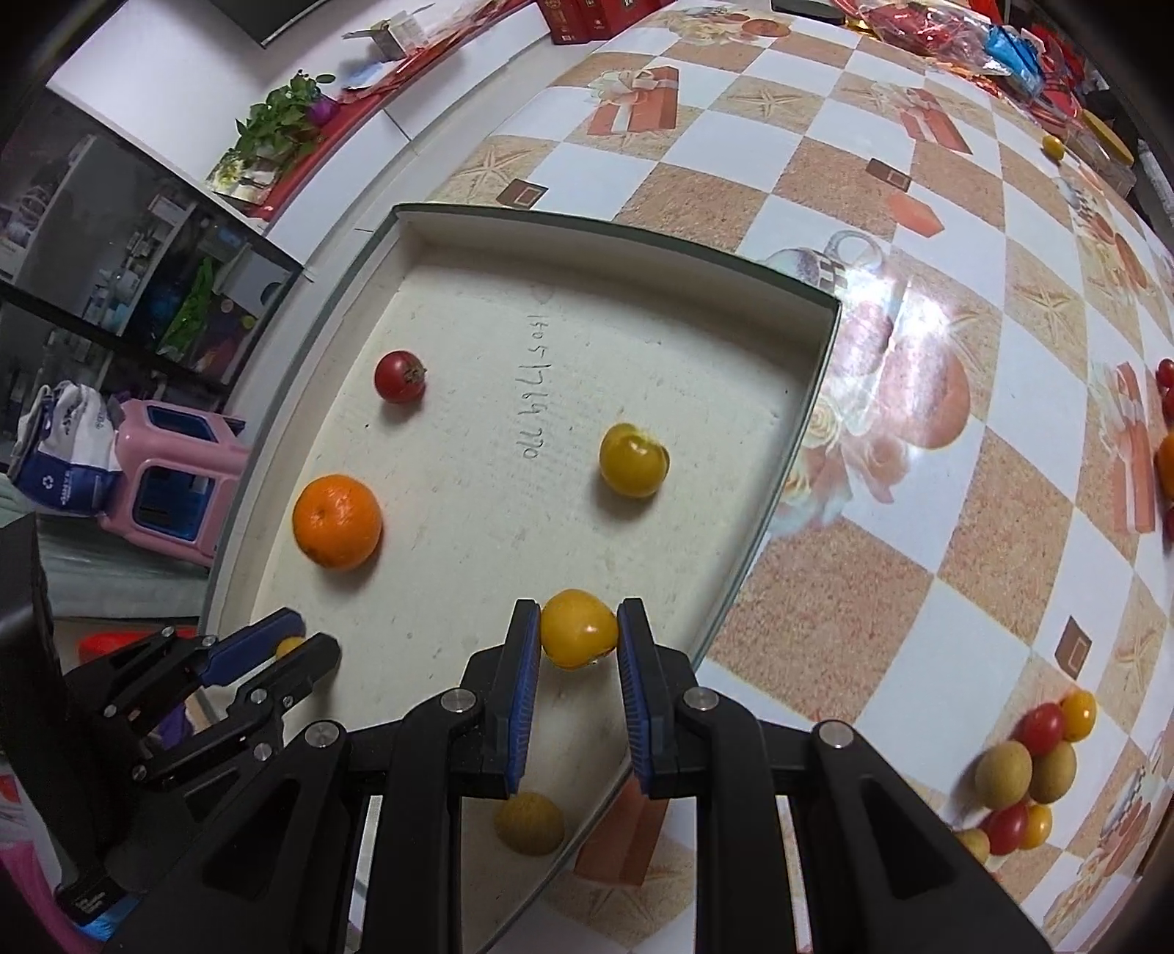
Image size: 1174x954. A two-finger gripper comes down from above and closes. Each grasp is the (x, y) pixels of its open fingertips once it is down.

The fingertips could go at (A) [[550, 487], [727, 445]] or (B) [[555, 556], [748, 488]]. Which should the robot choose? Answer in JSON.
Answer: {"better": "A", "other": "slips"}

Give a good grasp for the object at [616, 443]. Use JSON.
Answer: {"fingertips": [[580, 499], [695, 440]]}

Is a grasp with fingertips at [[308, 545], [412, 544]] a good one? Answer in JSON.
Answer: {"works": true}

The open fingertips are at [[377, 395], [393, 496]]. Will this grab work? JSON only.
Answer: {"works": false, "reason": "finger_hits_object"}

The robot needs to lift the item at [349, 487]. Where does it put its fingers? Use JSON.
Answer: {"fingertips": [[345, 594], [369, 458]]}

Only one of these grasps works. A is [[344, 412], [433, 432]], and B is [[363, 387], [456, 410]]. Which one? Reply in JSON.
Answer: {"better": "B", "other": "slips"}

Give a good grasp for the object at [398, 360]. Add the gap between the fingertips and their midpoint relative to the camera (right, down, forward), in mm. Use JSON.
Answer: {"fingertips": [[381, 428], [440, 344]], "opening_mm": 45, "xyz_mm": [-73, -51, 185]}

